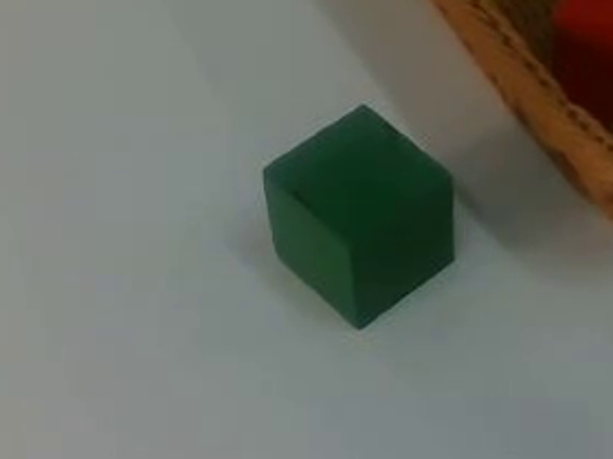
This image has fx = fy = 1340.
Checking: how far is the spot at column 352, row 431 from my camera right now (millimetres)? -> 463 mm
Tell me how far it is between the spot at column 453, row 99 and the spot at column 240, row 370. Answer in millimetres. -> 159 mm
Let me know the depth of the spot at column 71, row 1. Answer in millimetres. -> 631 mm
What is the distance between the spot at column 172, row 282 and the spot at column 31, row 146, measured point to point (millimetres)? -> 99 mm
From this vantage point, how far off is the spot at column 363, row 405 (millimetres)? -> 470 mm
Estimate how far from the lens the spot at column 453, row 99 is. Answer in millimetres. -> 567 mm
